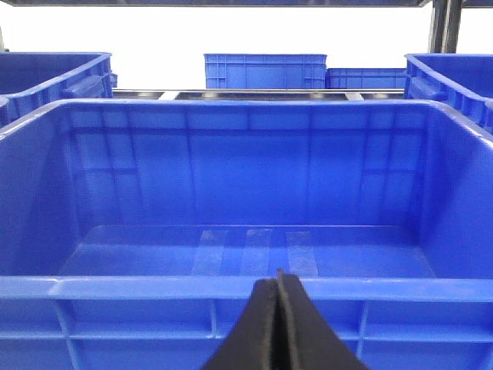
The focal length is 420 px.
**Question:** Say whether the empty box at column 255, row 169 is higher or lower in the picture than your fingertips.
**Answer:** higher

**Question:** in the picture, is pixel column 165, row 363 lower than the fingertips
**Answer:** yes

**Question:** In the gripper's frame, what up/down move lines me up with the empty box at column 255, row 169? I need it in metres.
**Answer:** down 0.065 m

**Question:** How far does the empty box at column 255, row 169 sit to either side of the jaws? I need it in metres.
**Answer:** left 0.018 m

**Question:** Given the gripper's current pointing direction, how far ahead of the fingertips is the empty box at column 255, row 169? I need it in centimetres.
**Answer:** 34.4 cm

